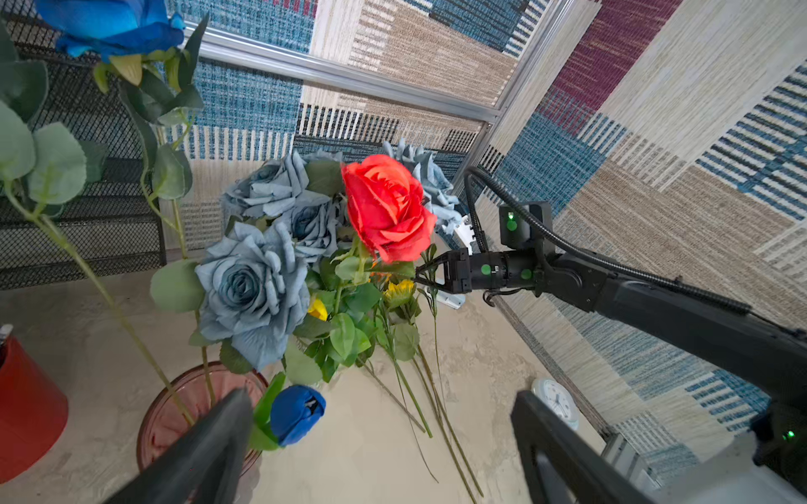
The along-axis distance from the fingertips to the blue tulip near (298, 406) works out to 2.4 inches.
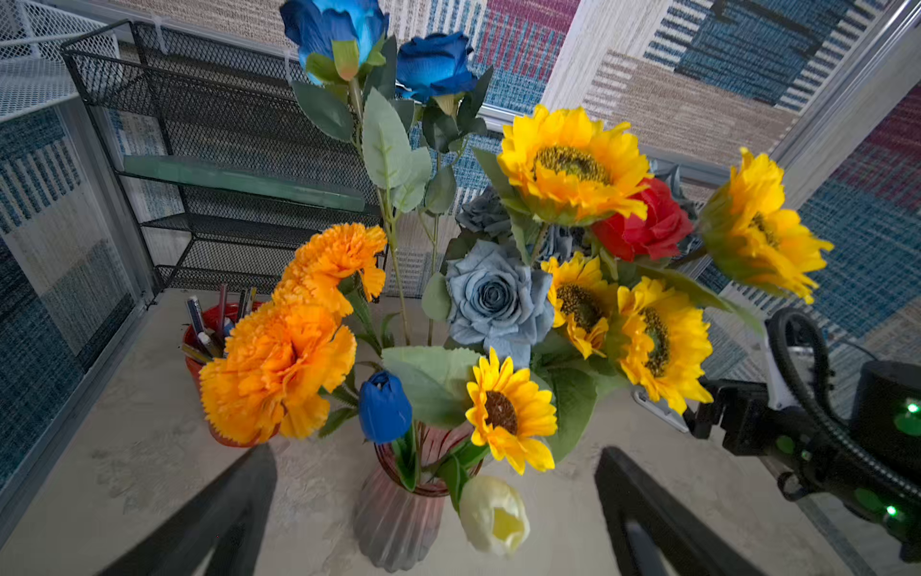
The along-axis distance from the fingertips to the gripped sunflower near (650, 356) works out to 4.8 inches.
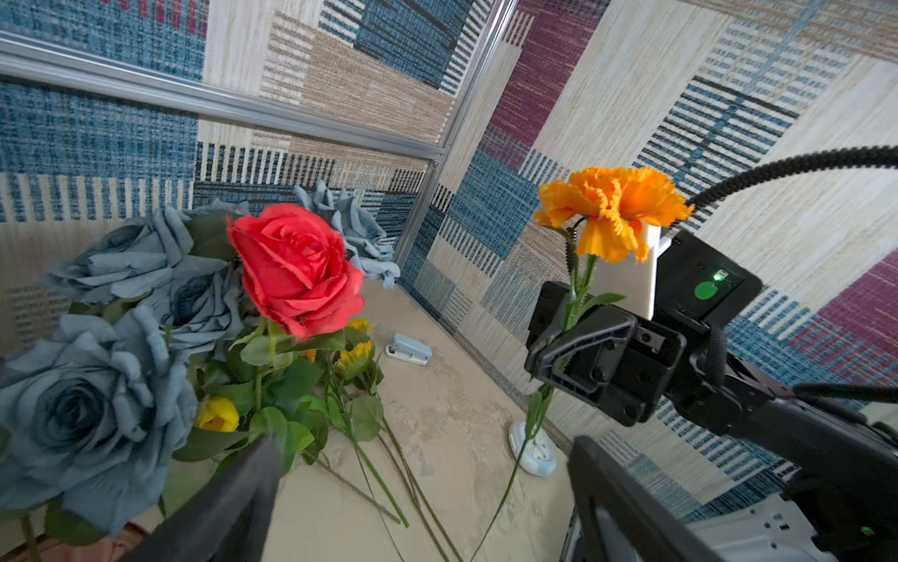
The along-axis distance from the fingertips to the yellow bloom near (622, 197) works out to 4.2 inches.
